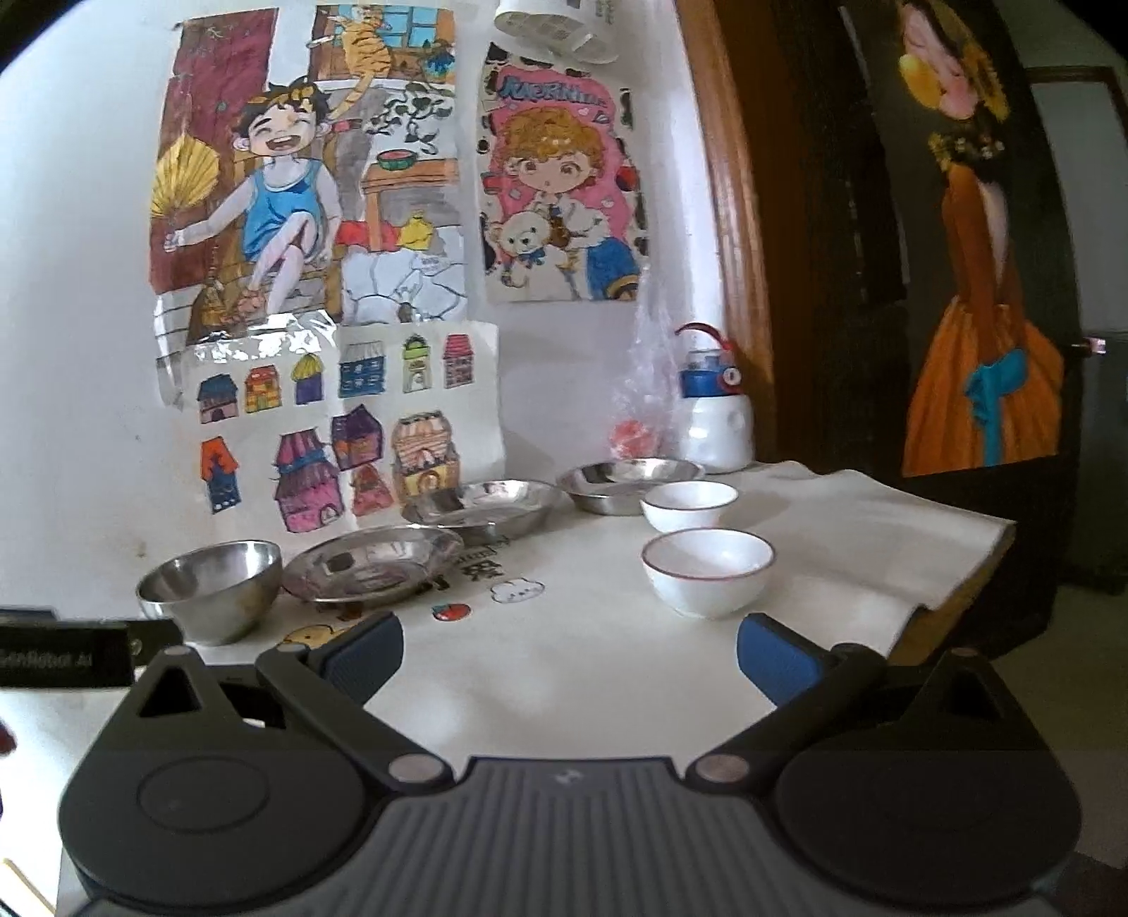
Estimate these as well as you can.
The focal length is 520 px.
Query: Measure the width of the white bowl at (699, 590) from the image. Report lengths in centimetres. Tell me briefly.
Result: I'd put it at 7.5 cm.
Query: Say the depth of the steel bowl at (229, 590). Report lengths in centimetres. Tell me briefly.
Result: Roughly 28.5 cm.
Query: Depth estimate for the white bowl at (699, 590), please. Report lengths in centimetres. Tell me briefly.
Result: I'd say 29.7 cm.
